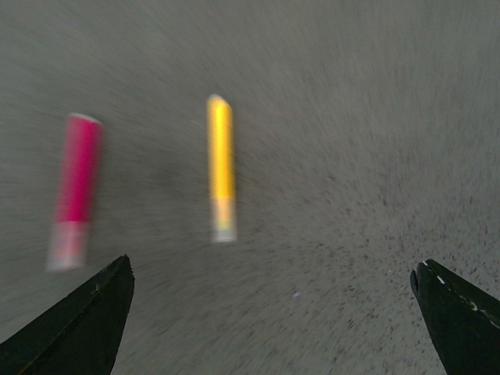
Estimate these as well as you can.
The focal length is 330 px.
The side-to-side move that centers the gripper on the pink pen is 14.7 cm left.
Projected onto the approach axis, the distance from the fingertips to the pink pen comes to 11.6 cm.
